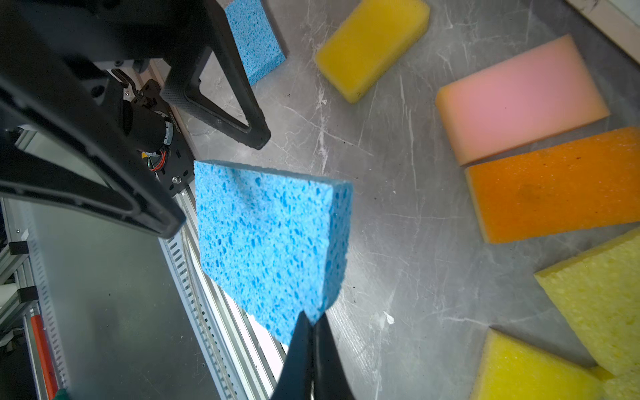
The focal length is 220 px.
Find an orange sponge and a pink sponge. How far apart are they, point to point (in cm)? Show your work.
Orange sponge: at (560, 187), depth ≈ 18.4 cm
Pink sponge: at (519, 100), depth ≈ 19.1 cm
Offset across the image ≈ 7.5 cm
Depth offset = 19.1 − 18.4 = 0.7 cm
Straight-line distance = √(offset across the image² + depth offset²) = √(7.5² + 0.7²) = 7.5 cm
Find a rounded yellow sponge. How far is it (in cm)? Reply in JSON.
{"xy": [374, 45], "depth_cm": 24.2}
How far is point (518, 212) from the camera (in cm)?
19.3
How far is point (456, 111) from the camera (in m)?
0.207
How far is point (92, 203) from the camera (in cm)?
7.8
